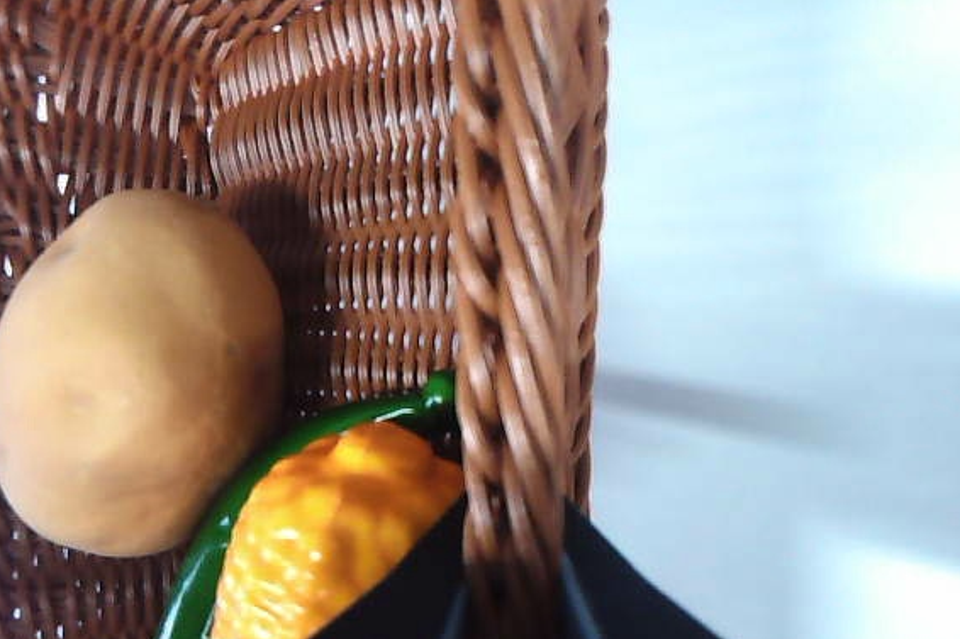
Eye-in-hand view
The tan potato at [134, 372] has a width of 0.064 metres.
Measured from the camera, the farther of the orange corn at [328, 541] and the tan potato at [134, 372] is the tan potato.
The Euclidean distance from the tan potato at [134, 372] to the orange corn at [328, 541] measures 0.064 metres.
